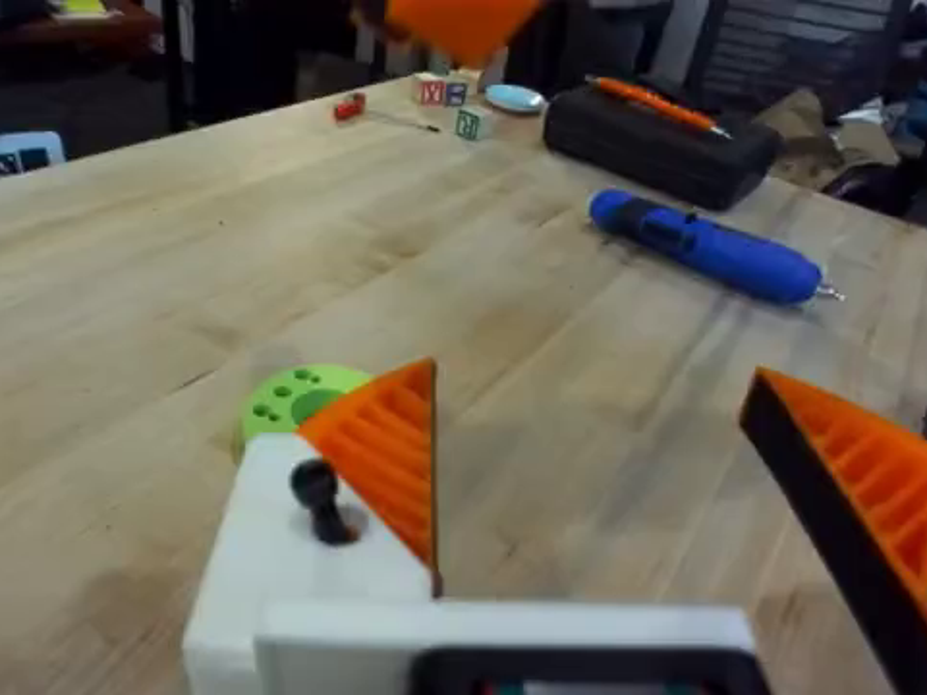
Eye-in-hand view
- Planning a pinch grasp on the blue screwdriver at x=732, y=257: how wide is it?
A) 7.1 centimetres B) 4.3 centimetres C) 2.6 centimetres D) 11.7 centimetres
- B) 4.3 centimetres
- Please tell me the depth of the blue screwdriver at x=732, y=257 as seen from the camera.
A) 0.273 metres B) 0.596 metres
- B) 0.596 metres
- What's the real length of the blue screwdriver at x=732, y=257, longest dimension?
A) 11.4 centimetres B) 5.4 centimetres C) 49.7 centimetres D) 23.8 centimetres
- D) 23.8 centimetres
